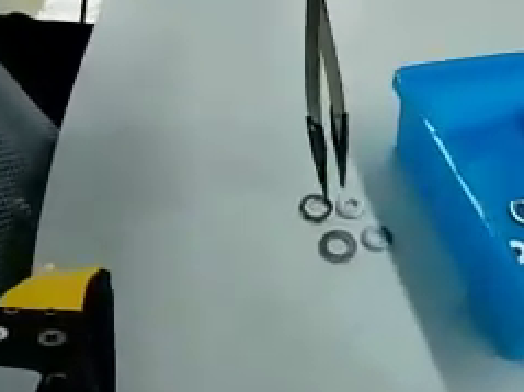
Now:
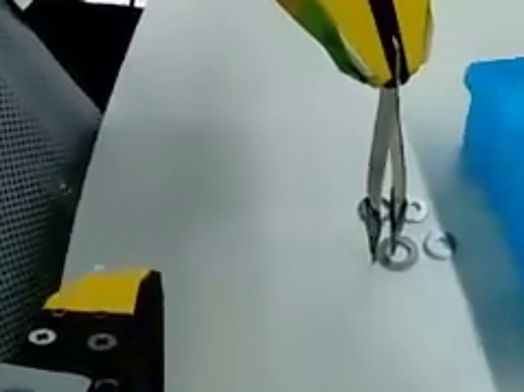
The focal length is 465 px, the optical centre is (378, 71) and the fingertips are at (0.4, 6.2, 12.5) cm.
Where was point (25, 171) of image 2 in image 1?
out of view
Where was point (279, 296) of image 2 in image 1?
[226, 289]
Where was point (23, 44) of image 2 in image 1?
out of view
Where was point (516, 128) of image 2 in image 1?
[445, 126]
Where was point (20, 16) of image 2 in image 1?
out of view
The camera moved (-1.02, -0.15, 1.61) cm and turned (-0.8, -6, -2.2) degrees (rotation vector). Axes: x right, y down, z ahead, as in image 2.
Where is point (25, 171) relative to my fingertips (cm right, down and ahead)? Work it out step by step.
Same point in image 1: out of view, so can't triangulate
Depth by eye ≈ 20.1 cm
Right of the camera ≈ -19.8 cm
Down from the camera ≈ 5.6 cm
Offset = (right, down, depth) - fingertips = (-19.8, 5.6, 20.1) - (0.4, 6.2, 12.5) = (-20.2, -0.6, 7.6) cm
Would the fingertips close on that exact spot? no
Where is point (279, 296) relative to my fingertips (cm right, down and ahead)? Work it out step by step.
Same point in image 1: (226, 289)
Lens distortion: too large to triangulate
Depth by eye ≈ 18.4 cm
Right of the camera ≈ -4.3 cm
Down from the camera ≈ 9.9 cm
Offset = (right, down, depth) - fingertips = (-4.3, 9.9, 18.4) - (0.4, 6.2, 12.5) = (-4.7, 3.7, 5.9) cm
Would the fingertips close on that exact spot? no
